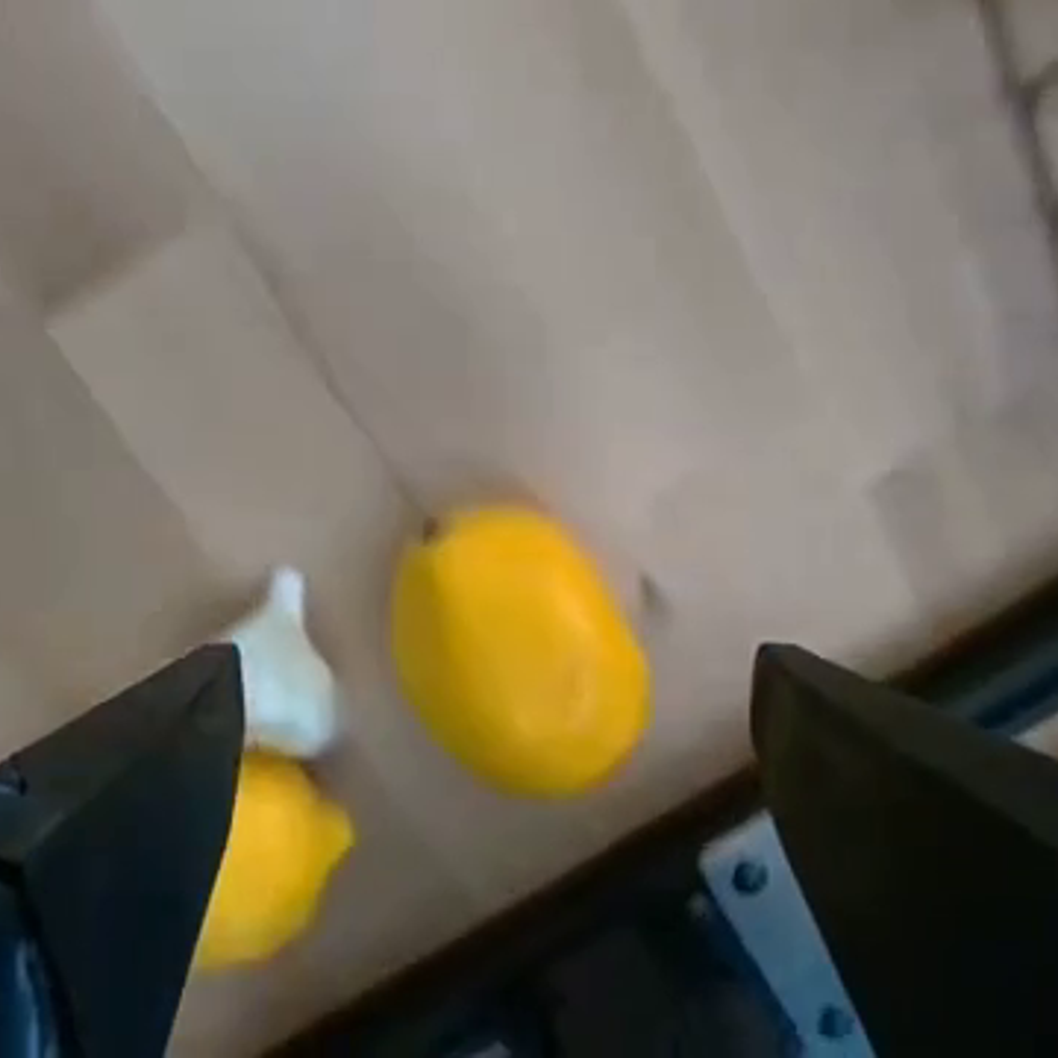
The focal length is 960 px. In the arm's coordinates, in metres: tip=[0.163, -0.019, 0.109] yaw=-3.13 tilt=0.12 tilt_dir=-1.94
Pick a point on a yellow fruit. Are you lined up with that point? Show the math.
Yellow fruit: pixel (512, 648)
Going straight down, the gripper lands at: (445, 486)
Offset right in the image ≈ 0.011 m
Offset up in the image ≈ -0.025 m
Image right, in the arm's axes = (cos(yaw), sin(yaw)) = (cos(-3.13), sin(-3.13)) = (-1.000, -0.012)
Image up, in the arm's axes = (-sin(yaw), cos(yaw)) = (0.012, -1.000)
Move = offset right · image right + offset up · image up = 0.011 · (-1.000, -0.012) + (-0.025) · (0.012, -1.000) = (-0.011, 0.025) m
Goal = tip + move = (0.163, -0.019) + (-0.011, 0.025) = (0.152, 0.006) m
Length of the move = √((-0.011)² + 0.025²) = 0.027 m
Lined up (within 0.02 m)? 0.027 ≥ 0.02, so no
